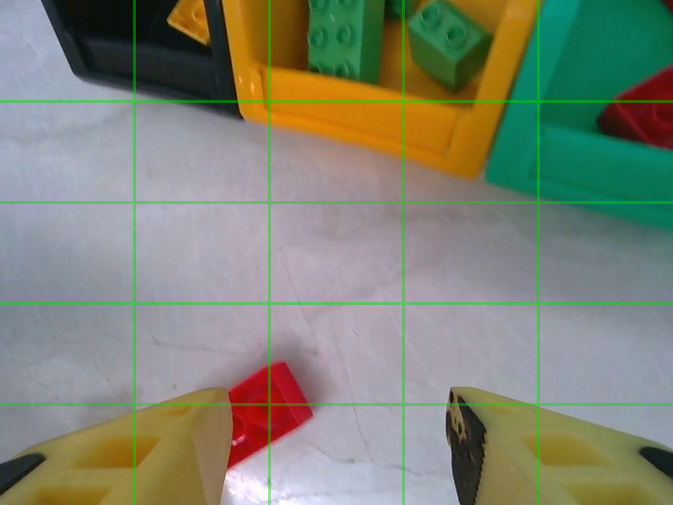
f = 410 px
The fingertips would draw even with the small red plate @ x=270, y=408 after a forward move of seventy-two millimetres.
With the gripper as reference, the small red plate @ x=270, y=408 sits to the left.
